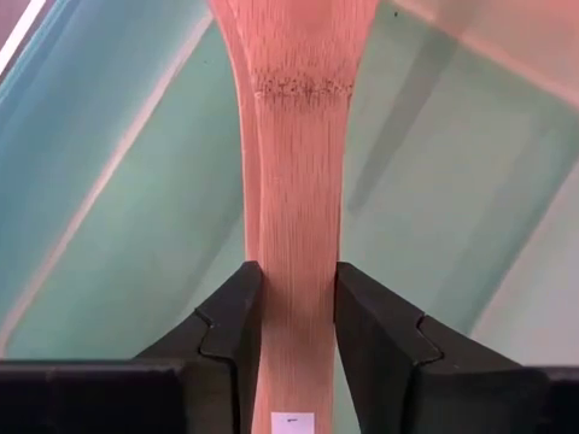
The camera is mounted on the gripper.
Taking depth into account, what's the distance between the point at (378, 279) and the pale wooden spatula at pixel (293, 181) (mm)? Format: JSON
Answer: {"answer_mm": 81}
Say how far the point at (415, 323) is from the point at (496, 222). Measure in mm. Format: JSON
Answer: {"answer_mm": 111}
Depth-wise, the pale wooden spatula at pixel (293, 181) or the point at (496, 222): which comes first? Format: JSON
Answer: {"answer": "pale wooden spatula at pixel (293, 181)"}
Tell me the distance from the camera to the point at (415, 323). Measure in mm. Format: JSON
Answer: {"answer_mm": 72}
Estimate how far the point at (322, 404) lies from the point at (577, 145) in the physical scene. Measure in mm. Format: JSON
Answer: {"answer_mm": 145}
